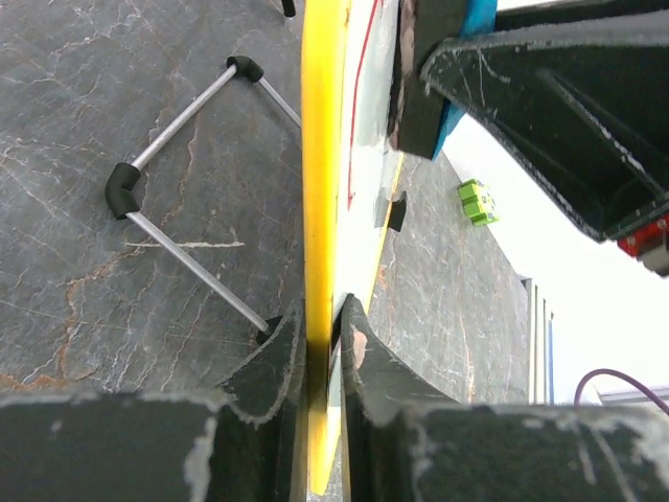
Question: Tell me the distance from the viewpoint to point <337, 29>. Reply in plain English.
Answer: I'd say 6.0 cm.

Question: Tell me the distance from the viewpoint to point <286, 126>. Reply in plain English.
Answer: I'd say 31.5 cm.

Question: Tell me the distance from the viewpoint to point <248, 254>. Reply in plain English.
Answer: I'd say 24.9 cm.

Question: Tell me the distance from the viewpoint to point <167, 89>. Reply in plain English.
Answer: I'd say 24.1 cm.

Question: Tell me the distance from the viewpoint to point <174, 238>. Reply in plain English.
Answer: I'd say 21.5 cm.

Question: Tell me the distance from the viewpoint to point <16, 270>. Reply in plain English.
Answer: I'd say 16.0 cm.

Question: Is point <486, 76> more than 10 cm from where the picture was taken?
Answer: Yes

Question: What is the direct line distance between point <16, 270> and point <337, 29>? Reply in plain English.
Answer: I'd say 15.7 cm.

